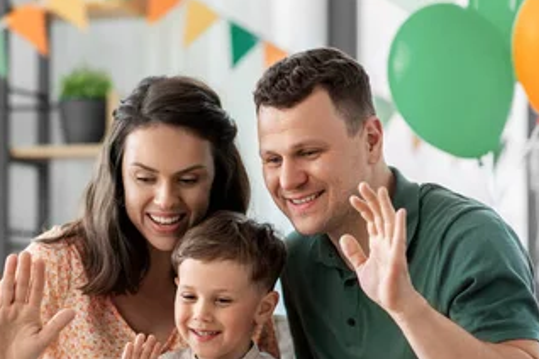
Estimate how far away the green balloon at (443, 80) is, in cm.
317.4
